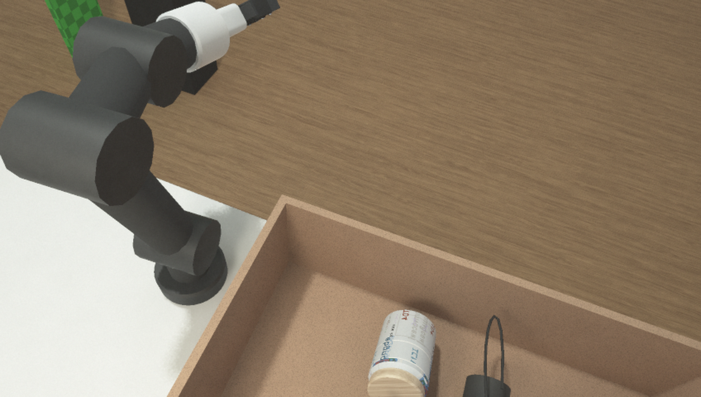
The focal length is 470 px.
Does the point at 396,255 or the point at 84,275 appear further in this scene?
the point at 84,275

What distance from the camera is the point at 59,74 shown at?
2.130m

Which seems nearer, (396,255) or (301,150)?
(396,255)

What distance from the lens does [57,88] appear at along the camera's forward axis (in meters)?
2.078

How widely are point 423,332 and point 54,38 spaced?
7.972 ft

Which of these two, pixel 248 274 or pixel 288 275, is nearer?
pixel 248 274

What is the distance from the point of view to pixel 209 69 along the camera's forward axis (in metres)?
2.159

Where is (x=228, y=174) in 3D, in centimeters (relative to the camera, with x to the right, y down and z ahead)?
(-48.7, -9.4, 188.0)

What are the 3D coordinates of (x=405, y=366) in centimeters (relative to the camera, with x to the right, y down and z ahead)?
(6.7, 20.6, 57.7)

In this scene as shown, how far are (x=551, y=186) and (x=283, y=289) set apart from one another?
1581 millimetres

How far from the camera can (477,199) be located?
1.913m

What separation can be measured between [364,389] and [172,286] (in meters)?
0.316

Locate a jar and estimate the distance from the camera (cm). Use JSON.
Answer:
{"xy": [402, 356], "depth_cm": 58.7}

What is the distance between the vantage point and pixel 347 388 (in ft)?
2.173

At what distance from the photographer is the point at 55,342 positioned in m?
0.668

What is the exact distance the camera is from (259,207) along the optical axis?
1804 mm

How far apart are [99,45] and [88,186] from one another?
193 mm

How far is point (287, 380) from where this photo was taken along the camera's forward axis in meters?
0.662
